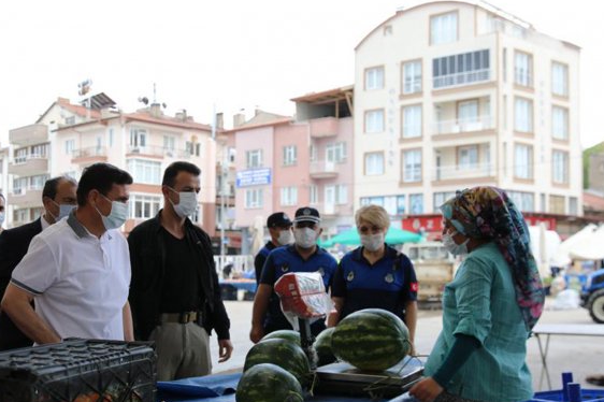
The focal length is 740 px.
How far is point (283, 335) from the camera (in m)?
3.620
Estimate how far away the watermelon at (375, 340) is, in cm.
354.1
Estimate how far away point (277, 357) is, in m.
3.346
